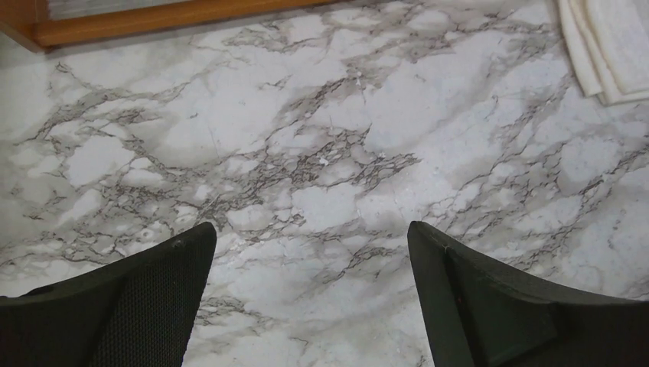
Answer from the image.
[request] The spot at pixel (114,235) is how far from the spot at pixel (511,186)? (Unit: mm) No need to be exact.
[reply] ~365 mm
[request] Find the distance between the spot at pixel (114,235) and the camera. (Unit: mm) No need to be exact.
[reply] ~284 mm
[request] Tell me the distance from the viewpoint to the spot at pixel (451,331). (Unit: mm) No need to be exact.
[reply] ~101 mm
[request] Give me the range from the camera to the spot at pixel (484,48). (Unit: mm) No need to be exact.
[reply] ~339 mm
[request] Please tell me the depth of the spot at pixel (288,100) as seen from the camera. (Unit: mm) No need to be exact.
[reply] ~314 mm
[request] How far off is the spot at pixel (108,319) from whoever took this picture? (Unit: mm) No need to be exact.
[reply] ~75 mm
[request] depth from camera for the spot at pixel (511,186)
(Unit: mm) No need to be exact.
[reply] ~317 mm
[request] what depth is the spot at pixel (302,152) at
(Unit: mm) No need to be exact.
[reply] ~307 mm
